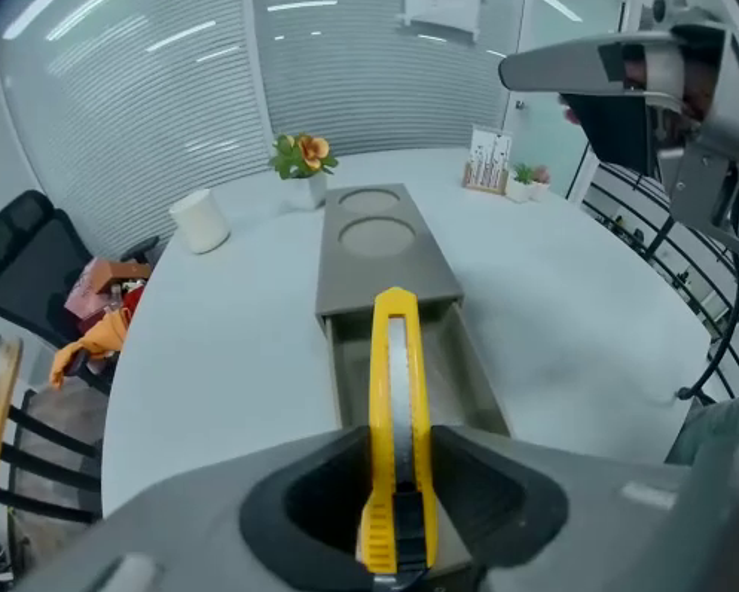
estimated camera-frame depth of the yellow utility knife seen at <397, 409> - 9.5 centimetres
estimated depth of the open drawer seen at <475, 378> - 14.6 centimetres
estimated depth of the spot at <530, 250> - 30.4 centimetres
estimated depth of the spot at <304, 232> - 37.7 centimetres
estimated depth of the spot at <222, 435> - 16.8 centimetres
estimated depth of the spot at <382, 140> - 85.7 centimetres
